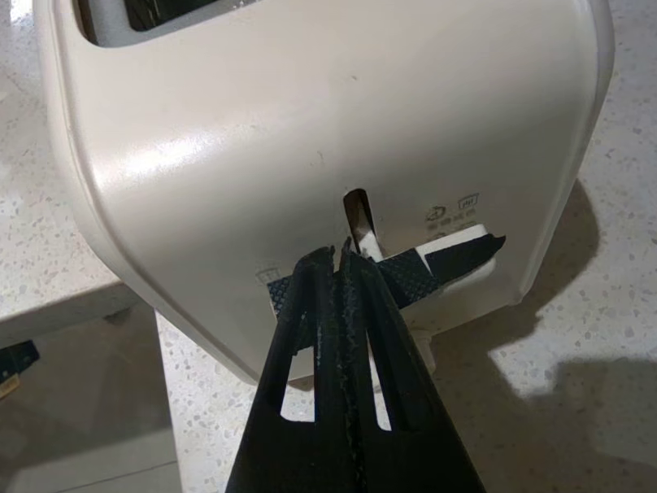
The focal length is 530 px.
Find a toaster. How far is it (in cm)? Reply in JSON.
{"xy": [279, 128], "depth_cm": 10.8}
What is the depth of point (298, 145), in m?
0.108
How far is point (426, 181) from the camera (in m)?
0.118
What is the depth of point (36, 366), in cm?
137.1
